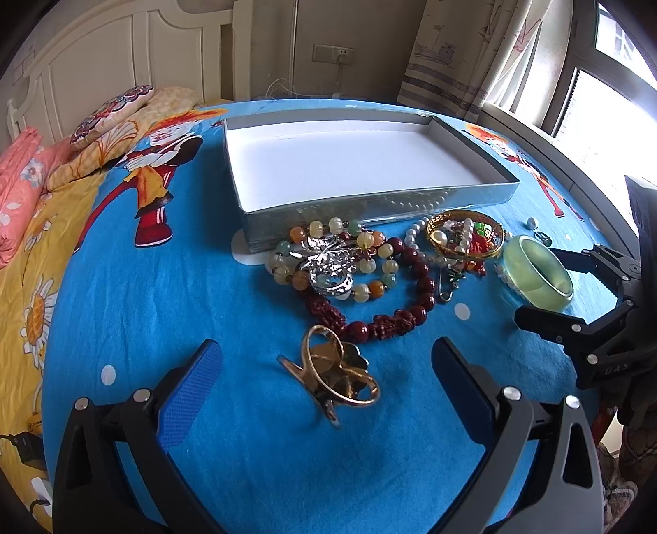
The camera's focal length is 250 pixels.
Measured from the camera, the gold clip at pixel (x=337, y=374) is 4.2 inches away.
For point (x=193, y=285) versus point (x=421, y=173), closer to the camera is point (x=193, y=285).
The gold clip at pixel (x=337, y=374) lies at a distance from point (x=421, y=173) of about 8.5 inches.
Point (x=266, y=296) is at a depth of 5.4 inches.
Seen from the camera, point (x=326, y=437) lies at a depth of 3.7 inches.
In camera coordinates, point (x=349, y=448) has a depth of 3.7 inches.
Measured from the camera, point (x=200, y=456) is 3.2 inches away.
